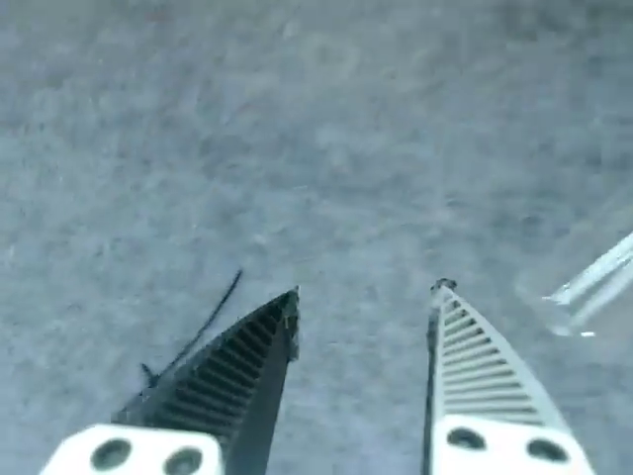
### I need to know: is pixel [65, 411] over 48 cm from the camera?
No.

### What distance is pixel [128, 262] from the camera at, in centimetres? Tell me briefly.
Looking through the camera, pixel [128, 262] is about 24 cm away.

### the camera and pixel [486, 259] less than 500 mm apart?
Yes.

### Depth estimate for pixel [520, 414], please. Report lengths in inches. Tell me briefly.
The estimated depth of pixel [520, 414] from the camera is 3 in.

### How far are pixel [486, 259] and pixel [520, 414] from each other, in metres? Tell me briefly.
Going straight from pixel [486, 259] to pixel [520, 414] covers 0.12 m.

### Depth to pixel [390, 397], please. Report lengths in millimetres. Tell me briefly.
Pixel [390, 397] sits 200 mm from the camera.

